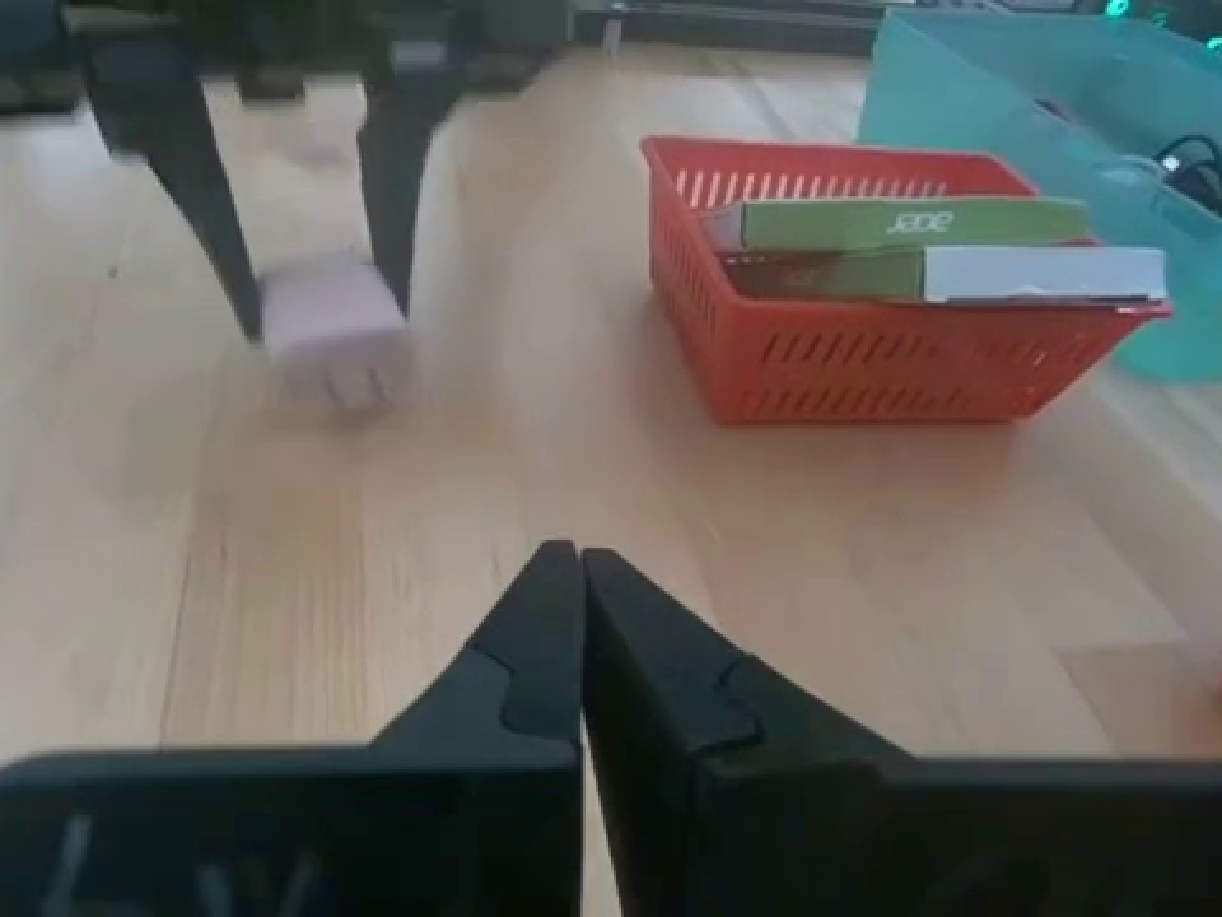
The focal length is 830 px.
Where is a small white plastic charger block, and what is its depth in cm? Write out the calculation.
Location: (332, 332)
Edge pixels: (332, 256), (338, 406)
Size in pixels = sqrt((338 - 332)^2 + (406 - 256)^2) = 150 px
Actual size: about 4.8 cm
Depth = focal length * actual size / size in pixels = 830 * 4.8 / 150 = 26.6 cm
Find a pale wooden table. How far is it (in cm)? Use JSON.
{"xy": [8, 459], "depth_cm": 23.4}
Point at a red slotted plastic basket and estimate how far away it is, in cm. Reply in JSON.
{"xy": [882, 350], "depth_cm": 25.4}
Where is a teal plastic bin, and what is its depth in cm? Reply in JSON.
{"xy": [1131, 177], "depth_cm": 32.1}
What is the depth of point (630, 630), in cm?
8.0
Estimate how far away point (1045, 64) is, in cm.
48.4
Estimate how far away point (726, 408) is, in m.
0.274
